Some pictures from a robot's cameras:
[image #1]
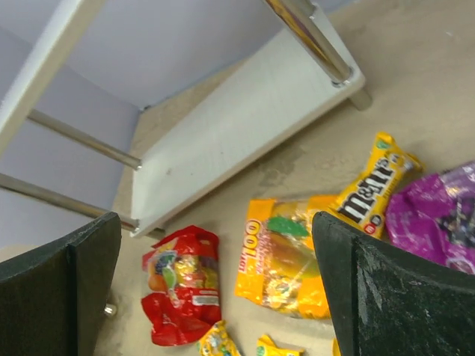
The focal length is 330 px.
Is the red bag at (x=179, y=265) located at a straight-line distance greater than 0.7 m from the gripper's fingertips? No.
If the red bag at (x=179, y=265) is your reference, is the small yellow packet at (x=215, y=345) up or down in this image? Down.
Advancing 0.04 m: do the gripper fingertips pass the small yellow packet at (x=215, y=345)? Yes.
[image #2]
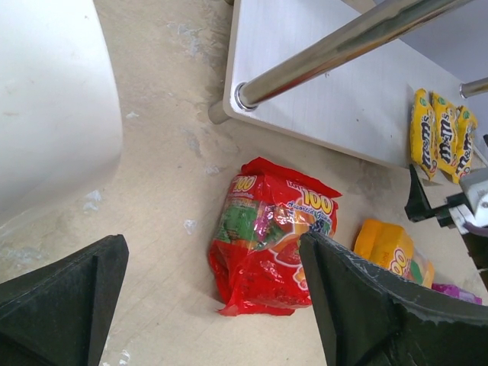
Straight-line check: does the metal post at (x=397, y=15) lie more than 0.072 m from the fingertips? Yes.
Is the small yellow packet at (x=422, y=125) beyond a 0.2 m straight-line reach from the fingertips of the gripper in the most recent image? Yes.
